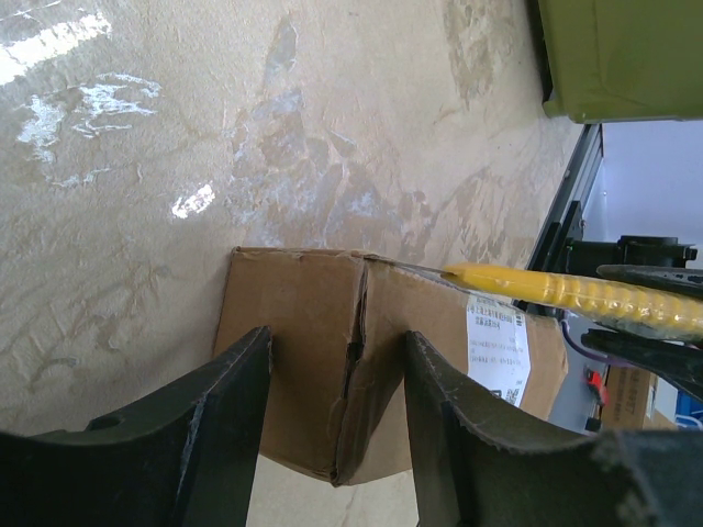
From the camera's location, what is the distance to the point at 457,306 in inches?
7.07

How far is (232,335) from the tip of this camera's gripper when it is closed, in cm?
4.3

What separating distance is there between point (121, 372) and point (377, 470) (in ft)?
0.304

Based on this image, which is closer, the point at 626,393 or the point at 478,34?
the point at 478,34

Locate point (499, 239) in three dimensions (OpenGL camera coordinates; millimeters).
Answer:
(135, 26, -411)

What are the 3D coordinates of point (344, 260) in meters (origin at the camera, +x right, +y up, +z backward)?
(-0.004, 0.002, -0.136)

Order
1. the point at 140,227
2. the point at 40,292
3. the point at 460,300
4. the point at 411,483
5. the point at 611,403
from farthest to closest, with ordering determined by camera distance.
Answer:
the point at 611,403 > the point at 411,483 > the point at 460,300 > the point at 140,227 > the point at 40,292

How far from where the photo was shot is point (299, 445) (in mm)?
133

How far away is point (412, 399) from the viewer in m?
0.117

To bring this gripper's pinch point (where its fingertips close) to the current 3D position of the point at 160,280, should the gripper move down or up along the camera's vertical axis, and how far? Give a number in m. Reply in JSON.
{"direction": "up", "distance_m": 0.020}

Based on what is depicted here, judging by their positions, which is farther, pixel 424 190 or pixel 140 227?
pixel 424 190

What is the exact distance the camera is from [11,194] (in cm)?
11.6

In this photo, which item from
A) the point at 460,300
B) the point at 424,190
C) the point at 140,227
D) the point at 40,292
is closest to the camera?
the point at 40,292

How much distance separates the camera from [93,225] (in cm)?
13.3

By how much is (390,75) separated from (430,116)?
0.051 m

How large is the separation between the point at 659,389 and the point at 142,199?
1.479 m

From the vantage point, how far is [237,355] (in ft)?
0.372

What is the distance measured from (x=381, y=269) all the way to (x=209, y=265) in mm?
72

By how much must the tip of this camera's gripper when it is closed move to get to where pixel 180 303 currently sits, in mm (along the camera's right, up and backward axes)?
(-58, 11, -11)

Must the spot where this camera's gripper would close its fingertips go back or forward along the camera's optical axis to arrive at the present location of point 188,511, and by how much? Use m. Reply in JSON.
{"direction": "back", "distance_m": 0.076}

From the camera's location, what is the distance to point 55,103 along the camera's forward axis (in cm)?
12.2

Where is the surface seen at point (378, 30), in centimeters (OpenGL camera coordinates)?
(1.1, 13.1, -23.5)

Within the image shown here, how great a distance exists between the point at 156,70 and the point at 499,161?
32.1 cm

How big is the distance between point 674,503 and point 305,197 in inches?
7.39

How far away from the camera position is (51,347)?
0.127 meters

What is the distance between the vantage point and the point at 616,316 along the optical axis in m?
0.110

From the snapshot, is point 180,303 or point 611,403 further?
point 611,403
